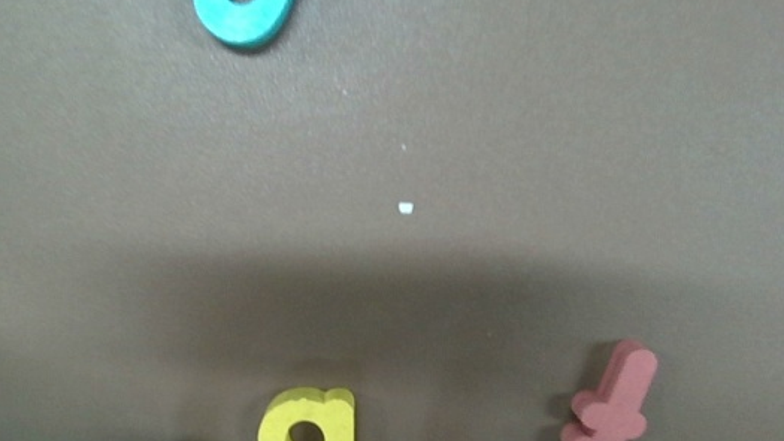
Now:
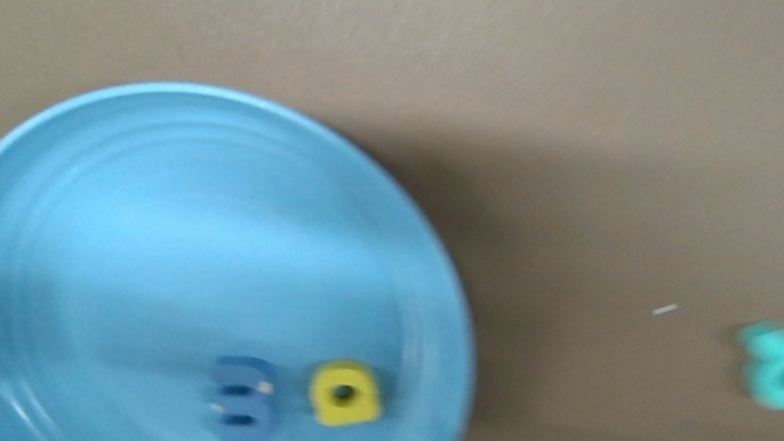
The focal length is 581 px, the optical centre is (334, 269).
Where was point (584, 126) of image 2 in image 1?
out of view
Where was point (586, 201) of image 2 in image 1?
out of view
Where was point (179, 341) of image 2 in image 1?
out of view
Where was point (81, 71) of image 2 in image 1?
out of view
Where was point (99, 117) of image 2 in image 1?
out of view
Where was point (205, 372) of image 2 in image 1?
out of view
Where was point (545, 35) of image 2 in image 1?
out of view
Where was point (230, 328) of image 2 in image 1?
out of view
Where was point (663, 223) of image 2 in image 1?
out of view
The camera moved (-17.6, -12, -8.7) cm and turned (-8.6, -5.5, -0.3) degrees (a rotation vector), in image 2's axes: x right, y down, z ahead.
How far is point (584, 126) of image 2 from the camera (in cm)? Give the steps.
Same point in image 1: out of view, so can't triangulate
Estimated depth ≈ 19.3 cm
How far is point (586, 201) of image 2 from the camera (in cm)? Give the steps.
Same point in image 1: out of view, so can't triangulate
Estimated depth ≈ 20.1 cm
